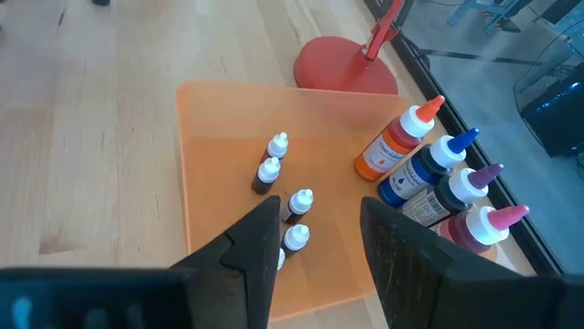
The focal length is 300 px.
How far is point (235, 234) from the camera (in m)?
0.07
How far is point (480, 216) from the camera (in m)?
0.24
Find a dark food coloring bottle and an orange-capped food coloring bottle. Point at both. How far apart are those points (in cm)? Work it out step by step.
Dark food coloring bottle: at (293, 211), depth ≈ 25.5 cm
Orange-capped food coloring bottle: at (402, 133), depth ≈ 29.0 cm
Difference across the image ≈ 12.8 cm
Depth difference = 29.0 − 25.5 = 3.5 cm
Straight-line distance = √(difference across the image² + depth difference²) = √(12.8² + 3.5²) = 13.3 cm
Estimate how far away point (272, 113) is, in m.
0.29
